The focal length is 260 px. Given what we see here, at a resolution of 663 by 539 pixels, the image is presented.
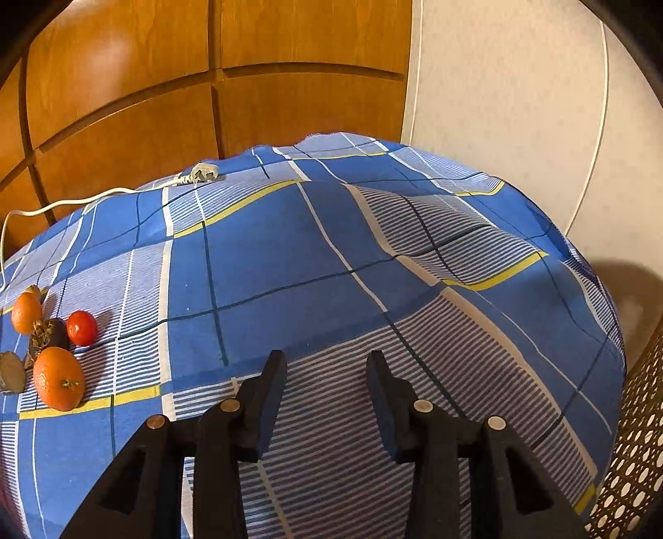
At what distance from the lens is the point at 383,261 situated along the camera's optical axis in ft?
0.61

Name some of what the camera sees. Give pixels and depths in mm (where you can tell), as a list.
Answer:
- plug (201, 174): 276 mm
- wicker chair (634, 456)

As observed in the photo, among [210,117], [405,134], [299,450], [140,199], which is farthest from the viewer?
[405,134]

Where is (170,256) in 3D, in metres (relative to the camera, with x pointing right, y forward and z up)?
(-0.134, 0.189, 0.029)

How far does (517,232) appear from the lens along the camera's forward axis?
24.4cm

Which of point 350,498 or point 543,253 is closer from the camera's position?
point 350,498

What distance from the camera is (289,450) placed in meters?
0.09

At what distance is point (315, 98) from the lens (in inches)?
14.78

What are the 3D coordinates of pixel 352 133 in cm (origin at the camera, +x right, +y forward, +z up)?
(5.6, 45.9, 32.5)

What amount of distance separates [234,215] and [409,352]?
18.5 centimetres

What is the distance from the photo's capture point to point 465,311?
0.13 meters

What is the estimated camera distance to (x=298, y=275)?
0.576 ft

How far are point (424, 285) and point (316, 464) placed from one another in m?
0.13

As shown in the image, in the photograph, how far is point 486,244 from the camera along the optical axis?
18.3 centimetres

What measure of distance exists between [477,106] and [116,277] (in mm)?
575

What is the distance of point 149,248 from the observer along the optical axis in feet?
0.65

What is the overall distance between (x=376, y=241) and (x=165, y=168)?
15.36 inches

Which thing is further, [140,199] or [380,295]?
[140,199]
